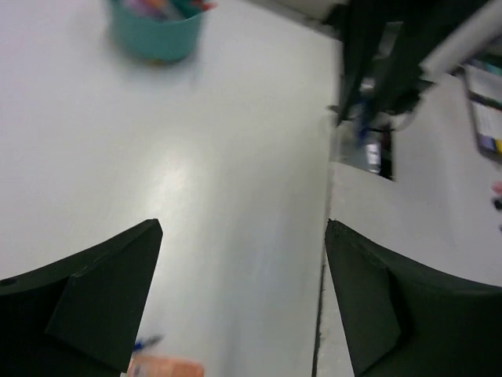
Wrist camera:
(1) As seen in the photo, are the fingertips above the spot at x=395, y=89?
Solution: No.
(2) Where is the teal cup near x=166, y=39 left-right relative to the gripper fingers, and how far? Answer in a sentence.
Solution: The left/right displacement of the teal cup near x=166, y=39 relative to the tool tip is 4.6 in left.
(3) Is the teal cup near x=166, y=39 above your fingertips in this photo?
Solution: Yes.
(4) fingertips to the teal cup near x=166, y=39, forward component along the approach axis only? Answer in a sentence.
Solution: The gripper's remaining advance to be level with the teal cup near x=166, y=39 is 14.7 in.
